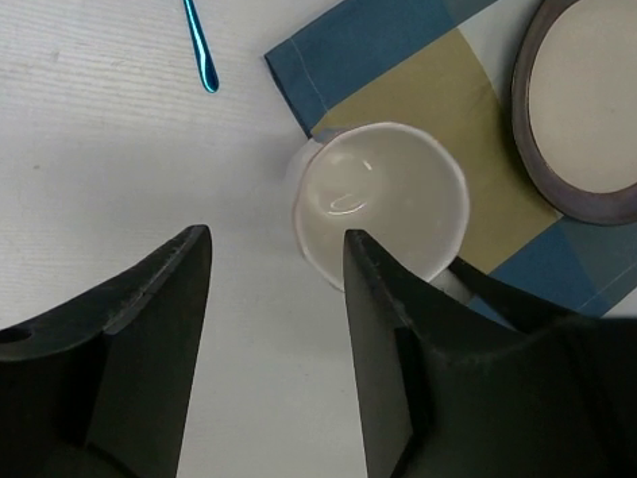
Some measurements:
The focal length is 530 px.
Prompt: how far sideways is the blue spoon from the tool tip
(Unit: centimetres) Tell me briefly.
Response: From here, 5.7 centimetres left.

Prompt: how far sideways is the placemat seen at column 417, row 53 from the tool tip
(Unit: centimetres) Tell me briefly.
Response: From here, 9.7 centimetres right.

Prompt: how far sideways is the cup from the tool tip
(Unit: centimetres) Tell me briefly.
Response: From here, 5.3 centimetres right.

